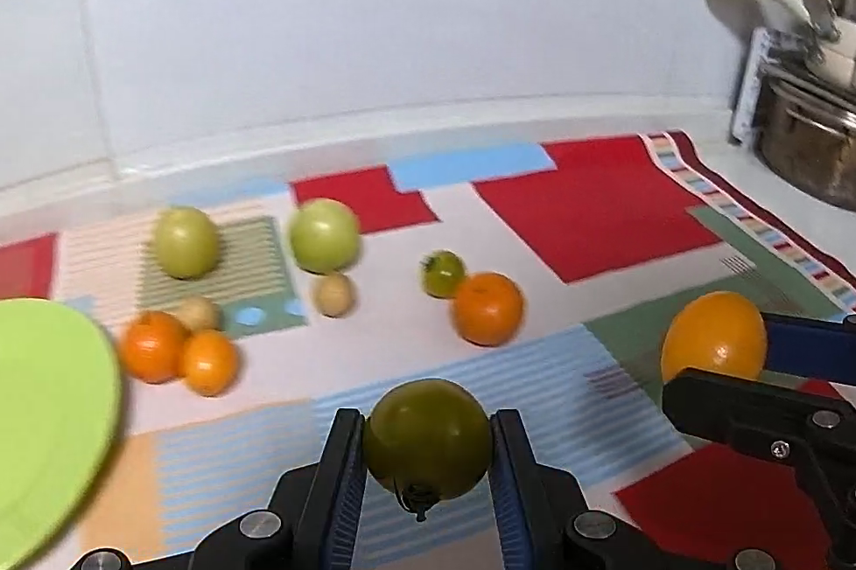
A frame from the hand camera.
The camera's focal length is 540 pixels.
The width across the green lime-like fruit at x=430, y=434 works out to 2.7 cm.
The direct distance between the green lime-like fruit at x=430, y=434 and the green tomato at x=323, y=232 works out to 25.0 cm.
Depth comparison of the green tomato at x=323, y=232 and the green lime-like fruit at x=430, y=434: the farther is the green tomato.
